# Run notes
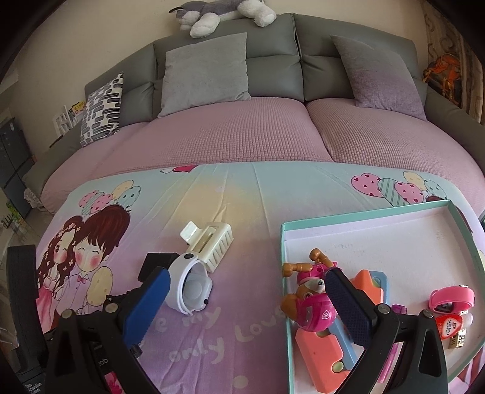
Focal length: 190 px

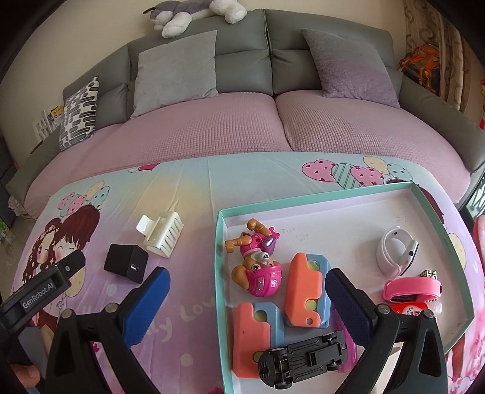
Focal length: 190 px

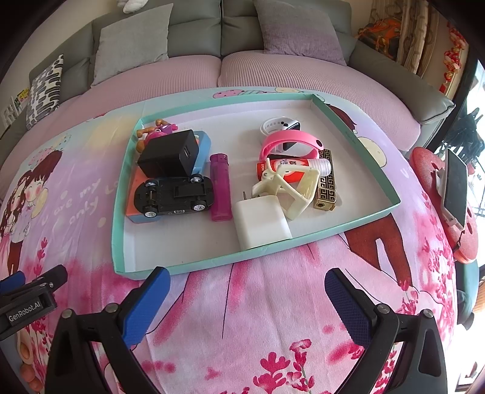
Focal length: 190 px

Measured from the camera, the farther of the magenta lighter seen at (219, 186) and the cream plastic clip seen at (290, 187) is the magenta lighter.
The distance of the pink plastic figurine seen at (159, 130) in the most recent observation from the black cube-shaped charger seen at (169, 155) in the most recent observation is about 8.0 centimeters.
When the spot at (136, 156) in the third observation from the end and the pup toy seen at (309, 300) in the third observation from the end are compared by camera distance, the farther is the spot at (136, 156) in the third observation from the end.
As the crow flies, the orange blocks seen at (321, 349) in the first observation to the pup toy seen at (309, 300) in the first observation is 5.2 centimeters.
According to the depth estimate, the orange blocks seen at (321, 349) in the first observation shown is 11.0 centimeters from the camera.
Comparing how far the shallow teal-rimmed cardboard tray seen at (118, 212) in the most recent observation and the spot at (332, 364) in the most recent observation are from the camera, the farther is the shallow teal-rimmed cardboard tray seen at (118, 212) in the most recent observation.
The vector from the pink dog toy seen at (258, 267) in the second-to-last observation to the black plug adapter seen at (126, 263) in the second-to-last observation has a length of 14.7 centimeters.
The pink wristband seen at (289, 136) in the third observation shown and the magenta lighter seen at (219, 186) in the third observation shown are 8.3 centimeters apart.
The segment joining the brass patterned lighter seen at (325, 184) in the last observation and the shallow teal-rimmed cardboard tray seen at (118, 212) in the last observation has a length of 20.9 centimeters.
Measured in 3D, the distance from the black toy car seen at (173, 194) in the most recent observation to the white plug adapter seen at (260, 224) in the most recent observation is 7.9 centimeters.
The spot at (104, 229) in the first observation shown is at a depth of 25.7 centimeters.
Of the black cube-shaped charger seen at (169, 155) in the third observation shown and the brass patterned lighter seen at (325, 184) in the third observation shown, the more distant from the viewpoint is the brass patterned lighter.
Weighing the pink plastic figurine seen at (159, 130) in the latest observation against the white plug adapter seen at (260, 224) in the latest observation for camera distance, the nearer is the white plug adapter.
